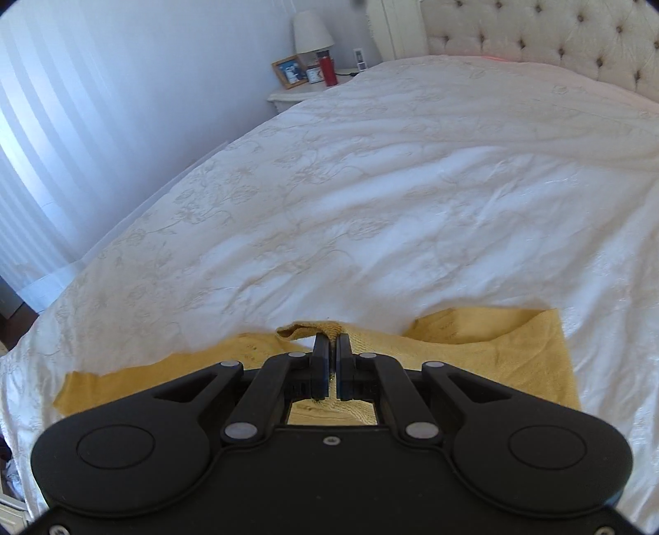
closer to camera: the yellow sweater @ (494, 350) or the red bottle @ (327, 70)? The yellow sweater
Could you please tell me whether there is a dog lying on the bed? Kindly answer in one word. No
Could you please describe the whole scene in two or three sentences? The view is of a bedroom, with a large bed covered in a pale, patterned bedspread and a cream tufted headboard behind it. A black gripper in the foreground is pinching a yellow cloth item that is spread across the bed. In the background, a white bedside table holds a lamp, picture frames and a red object, next to a sheer curtain on the left.
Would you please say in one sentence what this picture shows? A black two-fingered gripper is holding part of a yellow piece of fabric on a bed with a white cover.
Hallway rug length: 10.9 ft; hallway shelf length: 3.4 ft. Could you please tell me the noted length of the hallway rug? 10.9 ft
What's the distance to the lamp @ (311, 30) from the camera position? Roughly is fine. 47in
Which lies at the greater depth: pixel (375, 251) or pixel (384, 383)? Pixel (375, 251)
